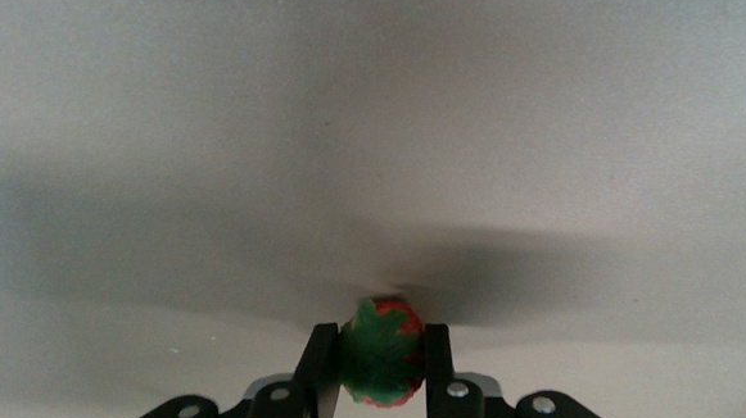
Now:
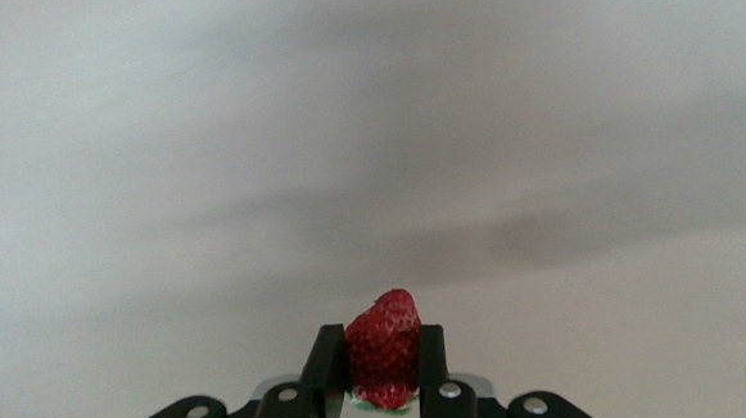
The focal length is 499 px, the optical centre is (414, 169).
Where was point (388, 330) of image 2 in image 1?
moved
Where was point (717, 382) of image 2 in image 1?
[92, 380]
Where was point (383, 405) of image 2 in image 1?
moved
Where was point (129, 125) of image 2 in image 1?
out of view
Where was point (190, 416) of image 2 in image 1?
on the gripper
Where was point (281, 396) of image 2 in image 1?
on the gripper
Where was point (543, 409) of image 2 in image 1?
on the gripper
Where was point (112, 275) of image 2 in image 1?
out of view
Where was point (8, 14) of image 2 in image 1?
out of view
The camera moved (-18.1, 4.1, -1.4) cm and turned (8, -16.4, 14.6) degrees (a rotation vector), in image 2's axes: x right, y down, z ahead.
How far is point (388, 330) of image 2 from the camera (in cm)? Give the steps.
In image 1: it moved, so can't triangulate
Depth: about 14.8 cm
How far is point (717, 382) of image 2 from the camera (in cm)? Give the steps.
In image 1: (92, 380)
Lens distortion: small
Without the rotation = (92, 380) rotated by (-8, 16.4, -14.6) degrees = (316, 492)
Parallax in x = 316 - 717 = -401 px
Pixels from centre = 316 - 414 = -98 px
Depth = (focal length * move right - pixels from centre * move ahead) / parallax = (499 * (-18.1) - (-98) * (-1.4)) / (-401) = (-9031.9 - 137.2) / (-401) = -9169.1 / (-401) = 22.9 cm
